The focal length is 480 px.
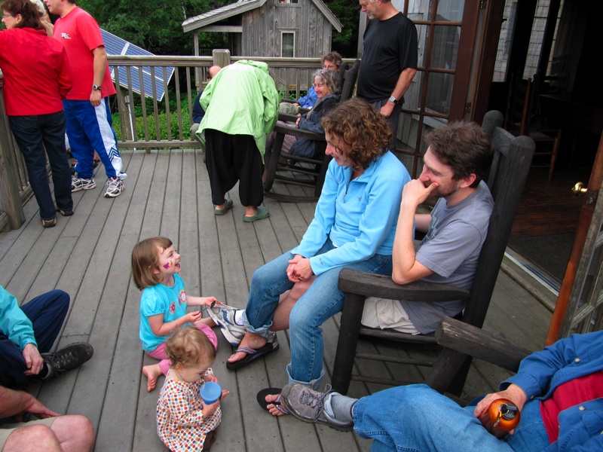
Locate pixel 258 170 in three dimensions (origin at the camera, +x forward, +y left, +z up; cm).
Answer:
(342, 31, 39)

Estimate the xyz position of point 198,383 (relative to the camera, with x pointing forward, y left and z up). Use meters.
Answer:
(1.68, 0.36, -0.55)

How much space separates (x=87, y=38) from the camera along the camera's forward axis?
3.58m

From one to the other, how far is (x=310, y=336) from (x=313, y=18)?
16568 mm

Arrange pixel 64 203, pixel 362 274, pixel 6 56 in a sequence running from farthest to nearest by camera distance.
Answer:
pixel 64 203, pixel 6 56, pixel 362 274

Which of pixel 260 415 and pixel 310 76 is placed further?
pixel 310 76

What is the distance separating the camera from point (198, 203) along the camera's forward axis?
150 inches

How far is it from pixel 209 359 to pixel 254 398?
43cm

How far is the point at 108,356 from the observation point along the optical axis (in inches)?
83.7

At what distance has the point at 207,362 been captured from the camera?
1.59 meters

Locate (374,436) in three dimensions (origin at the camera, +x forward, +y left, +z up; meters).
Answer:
(1.42, -0.22, -0.62)

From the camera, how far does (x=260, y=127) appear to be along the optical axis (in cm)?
331

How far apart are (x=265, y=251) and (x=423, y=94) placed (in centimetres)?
183

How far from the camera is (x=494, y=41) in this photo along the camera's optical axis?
126 inches

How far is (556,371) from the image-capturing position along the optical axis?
4.46 feet

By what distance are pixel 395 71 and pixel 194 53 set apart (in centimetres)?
1434

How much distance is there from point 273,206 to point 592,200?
8.24 ft

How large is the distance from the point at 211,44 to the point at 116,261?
1859cm

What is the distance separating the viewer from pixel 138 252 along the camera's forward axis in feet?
6.14

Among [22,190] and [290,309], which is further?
[22,190]

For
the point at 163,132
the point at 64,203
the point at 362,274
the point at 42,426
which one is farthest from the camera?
the point at 163,132

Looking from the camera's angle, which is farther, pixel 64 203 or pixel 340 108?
pixel 64 203

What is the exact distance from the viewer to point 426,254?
5.20 ft
